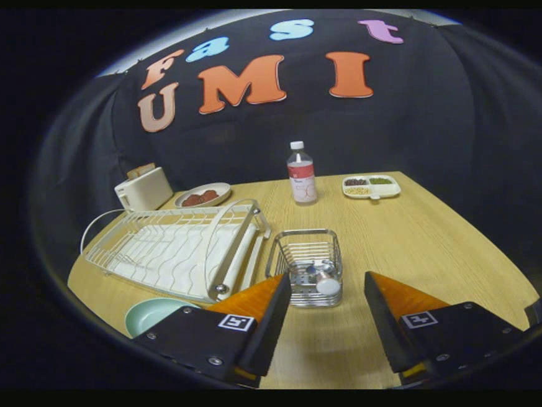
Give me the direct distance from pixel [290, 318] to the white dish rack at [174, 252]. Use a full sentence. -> Measured in 3D, the distance from pixel [290, 318] to the white dish rack at [174, 252] is 0.296 metres.
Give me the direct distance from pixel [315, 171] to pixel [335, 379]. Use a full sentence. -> Measured in 3D, the distance from pixel [315, 171] to pixel [335, 379] is 0.656 metres.
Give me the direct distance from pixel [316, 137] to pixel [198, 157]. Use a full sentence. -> Measured in 3D, the distance from pixel [316, 137] to pixel [198, 157] is 0.479 metres.
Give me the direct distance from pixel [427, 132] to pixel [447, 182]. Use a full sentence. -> Measured in 3D, the distance from pixel [427, 132] to pixel [447, 182] is 0.249 metres.
